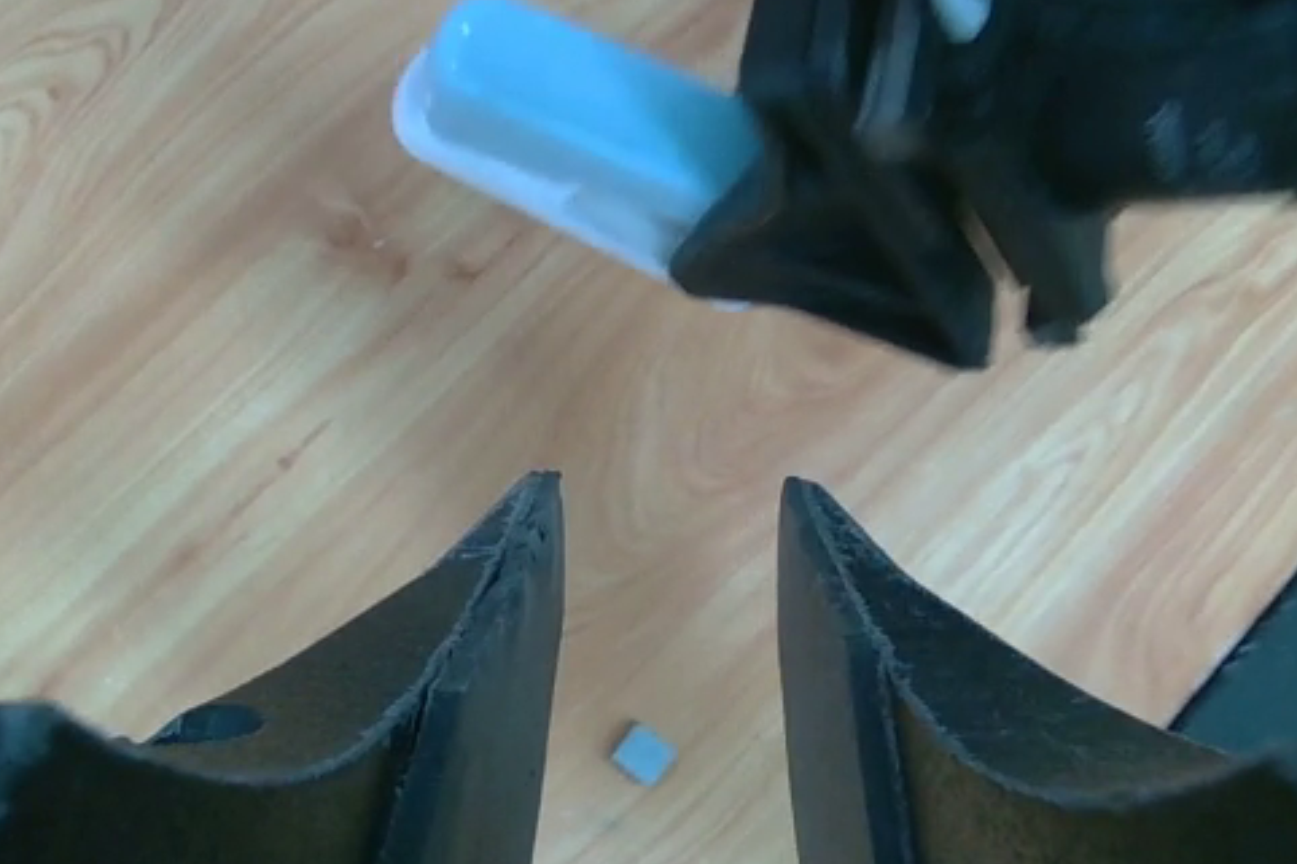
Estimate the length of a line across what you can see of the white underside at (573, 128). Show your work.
Physical span ≈ 4.3 cm
Edge pixels: (531, 214), (616, 43)
Span in pixels = √((616 − 531)² + (214 − 43)²) = 191 px
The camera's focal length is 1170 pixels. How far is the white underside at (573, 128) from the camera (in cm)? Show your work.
Distance = focal length × physical span ÷ span in pixels = 1170 × 4.3 ÷ 191 = 26.3 cm
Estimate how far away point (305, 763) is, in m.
0.06
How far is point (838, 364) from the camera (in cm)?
36.9
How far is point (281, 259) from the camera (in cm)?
34.5
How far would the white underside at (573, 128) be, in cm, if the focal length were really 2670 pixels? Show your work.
Distance = focal length × physical span ÷ span in pixels = 2670 × 4.3 ÷ 191 = 60.1 cm
